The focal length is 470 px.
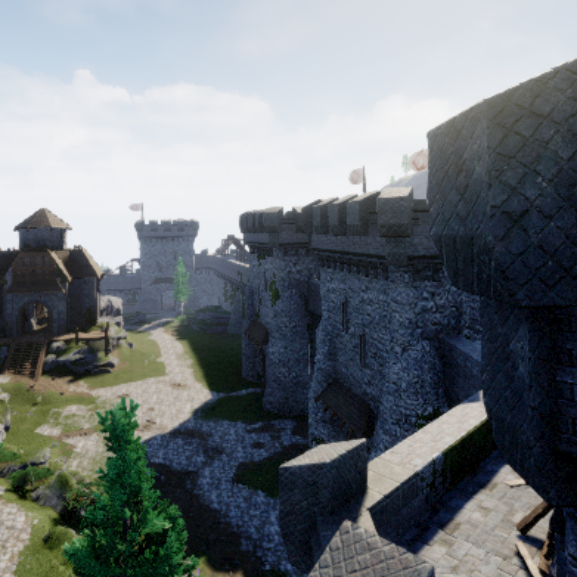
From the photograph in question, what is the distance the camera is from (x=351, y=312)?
27.7 meters

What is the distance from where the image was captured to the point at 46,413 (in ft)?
131

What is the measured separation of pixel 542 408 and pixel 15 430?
40762 millimetres

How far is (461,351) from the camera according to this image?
21.5 metres

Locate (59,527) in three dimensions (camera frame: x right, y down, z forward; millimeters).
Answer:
(-10224, 10357, 21917)

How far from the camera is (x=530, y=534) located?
11.0 m

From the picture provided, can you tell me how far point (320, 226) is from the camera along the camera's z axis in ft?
93.6

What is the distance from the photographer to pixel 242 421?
40.3 metres

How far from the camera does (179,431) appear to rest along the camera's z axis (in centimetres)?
3766

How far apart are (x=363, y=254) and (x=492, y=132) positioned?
20710 mm

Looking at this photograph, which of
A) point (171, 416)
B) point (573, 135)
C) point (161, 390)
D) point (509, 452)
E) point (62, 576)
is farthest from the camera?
point (161, 390)

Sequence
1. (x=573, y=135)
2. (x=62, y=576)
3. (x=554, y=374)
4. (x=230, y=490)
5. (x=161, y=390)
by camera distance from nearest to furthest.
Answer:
1. (x=573, y=135)
2. (x=554, y=374)
3. (x=62, y=576)
4. (x=230, y=490)
5. (x=161, y=390)

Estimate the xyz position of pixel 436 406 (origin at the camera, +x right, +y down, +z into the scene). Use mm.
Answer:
(6521, 5091, 23191)

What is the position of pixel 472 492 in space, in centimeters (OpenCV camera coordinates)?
(427, 466, 1253)

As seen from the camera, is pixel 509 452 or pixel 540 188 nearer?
pixel 540 188

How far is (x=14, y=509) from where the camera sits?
23.7 meters

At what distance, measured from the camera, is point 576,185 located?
4177 mm

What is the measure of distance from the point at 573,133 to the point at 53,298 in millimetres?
54262

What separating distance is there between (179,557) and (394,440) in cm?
1376

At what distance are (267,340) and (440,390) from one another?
2257 centimetres

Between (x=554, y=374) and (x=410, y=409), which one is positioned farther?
(x=410, y=409)

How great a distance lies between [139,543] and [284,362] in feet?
96.8

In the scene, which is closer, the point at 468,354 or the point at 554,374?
the point at 554,374
